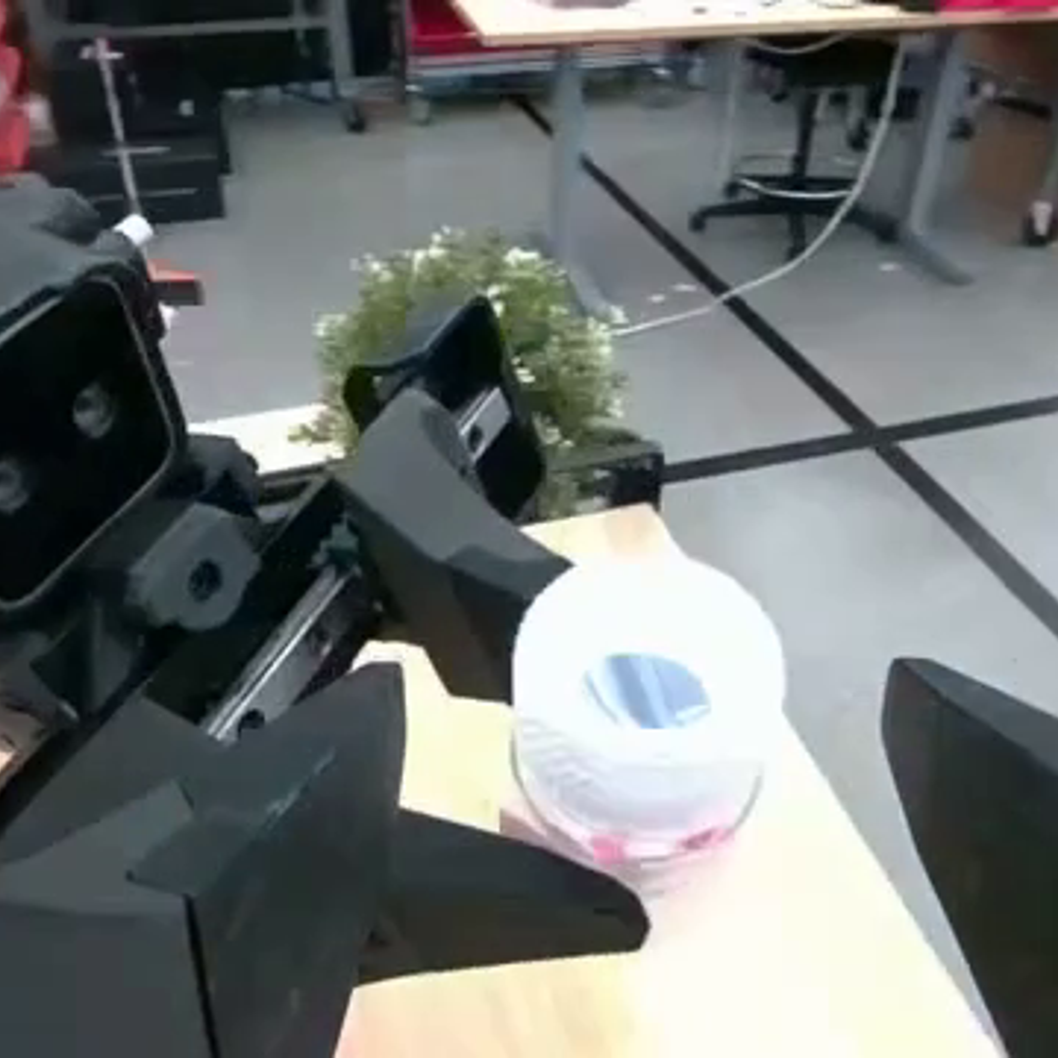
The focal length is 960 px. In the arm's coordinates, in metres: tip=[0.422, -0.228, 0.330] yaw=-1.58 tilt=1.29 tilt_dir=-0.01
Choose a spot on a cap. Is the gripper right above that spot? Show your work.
Cap: at (642, 683)
Going straight down, the gripper lands at: (642, 696)
Error right in the picture ≈ 0.000 m
Error up in the picture ≈ 0.002 m
Picture right, in the arm's axes = (cos(yaw), sin(yaw)) = (cos(-1.58), sin(-1.58)) = (-0.009, -1.000)
Picture up, in the arm's axes = (-sin(yaw), cos(yaw)) = (1.000, -0.009)
Move = error right * picture right + error up * picture up = 0.000 * (-0.009, -1.000) + 0.002 * (1.000, -0.009) = (0.002, 0.000) m
Goal = tip + move = (0.422, -0.228) + (0.002, 0.000) = (0.424, -0.228) m
Distance to move = sqrt(0.002^2 + 0.000^2) = 0.002 m
Lined up (within 0.02 m)? 0.002 < 0.02, so yes
